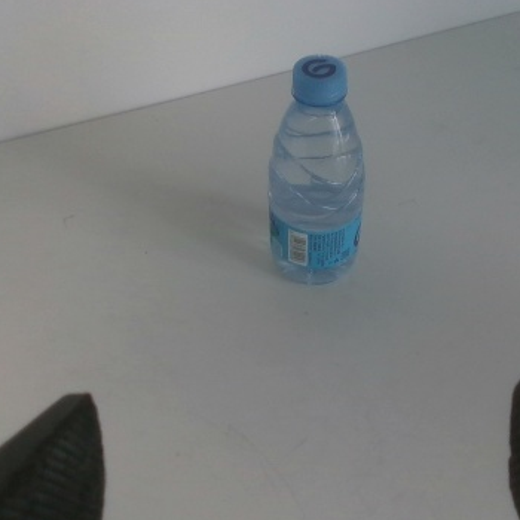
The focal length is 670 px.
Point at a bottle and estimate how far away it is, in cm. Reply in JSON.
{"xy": [317, 187], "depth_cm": 41.3}
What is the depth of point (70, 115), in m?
0.605
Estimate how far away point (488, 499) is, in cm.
37.7
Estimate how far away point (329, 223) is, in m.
0.431
